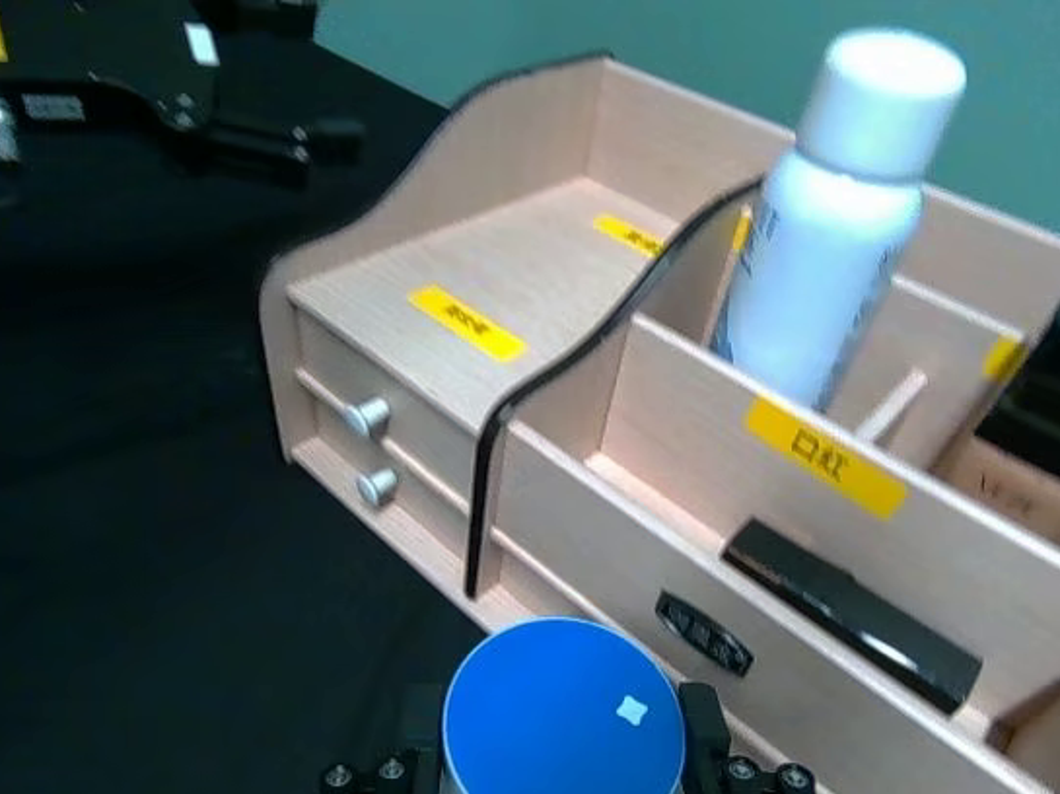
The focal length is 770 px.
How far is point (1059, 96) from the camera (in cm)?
36.5
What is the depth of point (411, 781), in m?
0.137
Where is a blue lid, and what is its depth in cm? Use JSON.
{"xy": [563, 719], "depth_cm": 15.0}
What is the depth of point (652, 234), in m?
0.340
